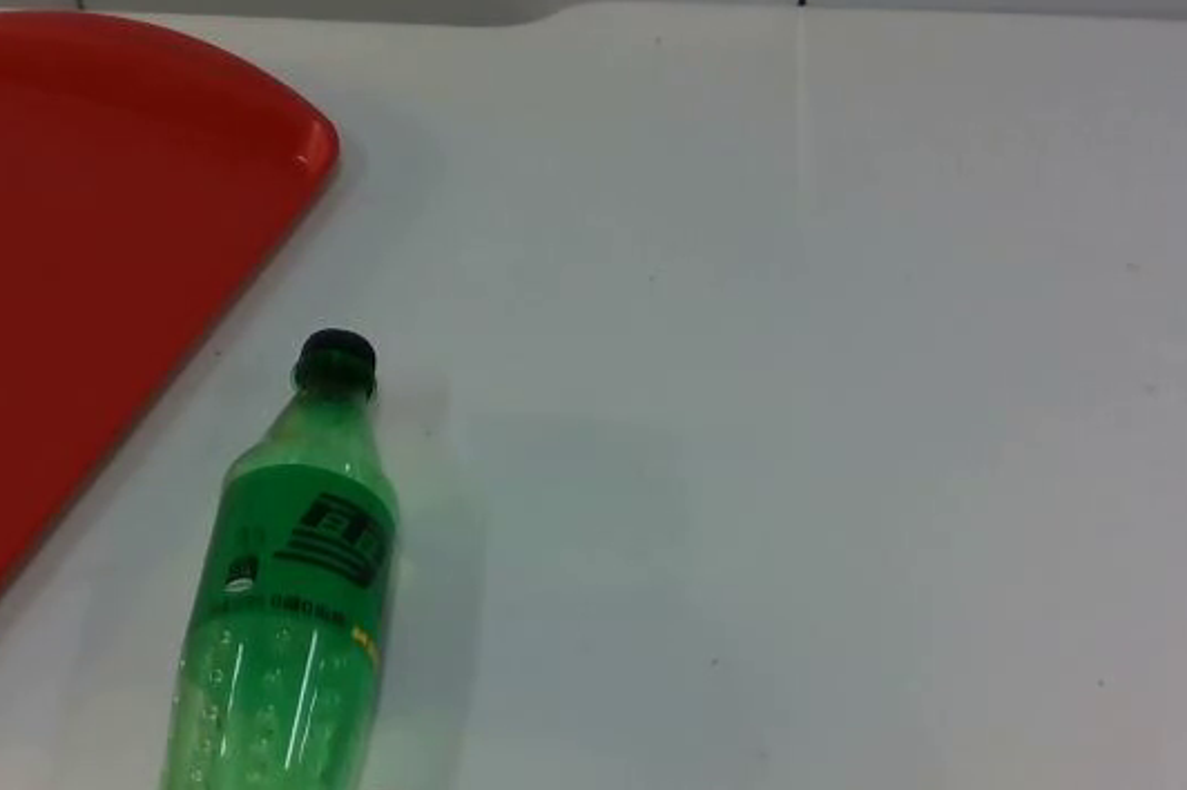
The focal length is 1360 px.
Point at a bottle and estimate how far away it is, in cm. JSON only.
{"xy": [277, 672], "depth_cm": 39.5}
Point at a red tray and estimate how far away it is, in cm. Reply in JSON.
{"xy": [30, 199], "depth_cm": 62.8}
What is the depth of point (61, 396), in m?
0.546
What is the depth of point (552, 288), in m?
0.585
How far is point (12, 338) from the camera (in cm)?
56.9
